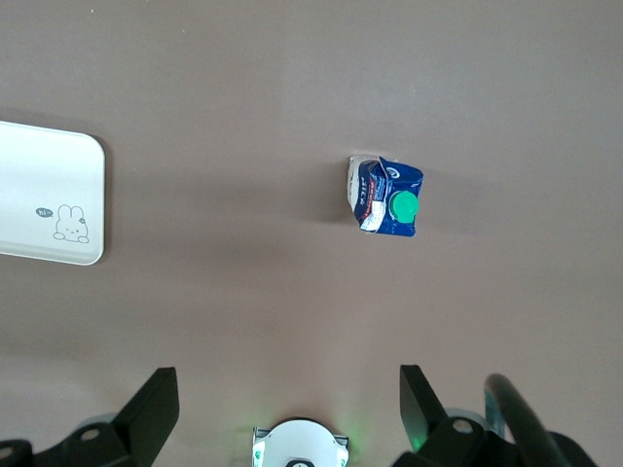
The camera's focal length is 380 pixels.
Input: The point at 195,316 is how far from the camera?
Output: Its depth is about 0.669 meters.
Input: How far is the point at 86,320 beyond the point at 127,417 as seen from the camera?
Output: My estimate is 0.560 meters.
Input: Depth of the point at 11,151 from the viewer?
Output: Around 0.594 meters.
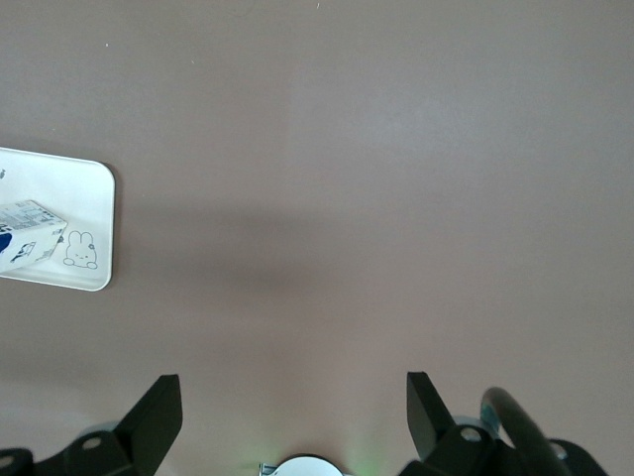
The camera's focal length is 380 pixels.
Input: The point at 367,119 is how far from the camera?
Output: Its depth is about 0.581 meters.
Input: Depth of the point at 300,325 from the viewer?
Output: Around 0.650 meters.
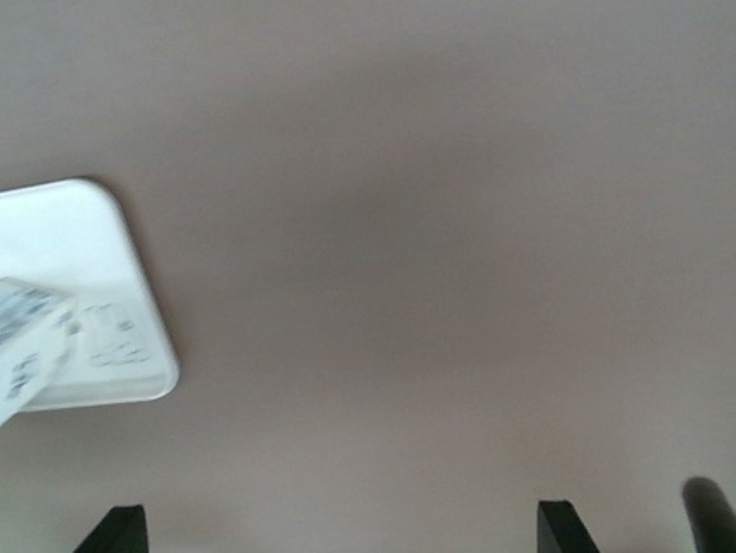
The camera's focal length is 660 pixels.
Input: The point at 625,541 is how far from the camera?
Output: Its depth is about 0.621 meters.
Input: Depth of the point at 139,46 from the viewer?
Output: Around 0.504 meters.
